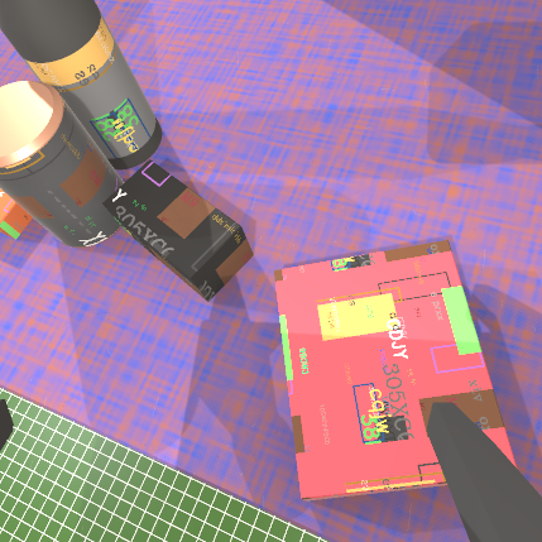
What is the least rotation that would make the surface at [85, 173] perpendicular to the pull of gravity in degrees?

90

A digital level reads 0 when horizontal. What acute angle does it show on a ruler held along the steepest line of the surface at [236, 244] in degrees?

90

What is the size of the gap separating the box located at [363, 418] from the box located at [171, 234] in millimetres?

36

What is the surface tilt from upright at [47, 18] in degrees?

27

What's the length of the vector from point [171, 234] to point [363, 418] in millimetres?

179

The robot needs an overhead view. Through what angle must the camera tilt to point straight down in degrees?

29

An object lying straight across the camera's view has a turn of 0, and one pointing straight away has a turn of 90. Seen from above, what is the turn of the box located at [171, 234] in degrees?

43

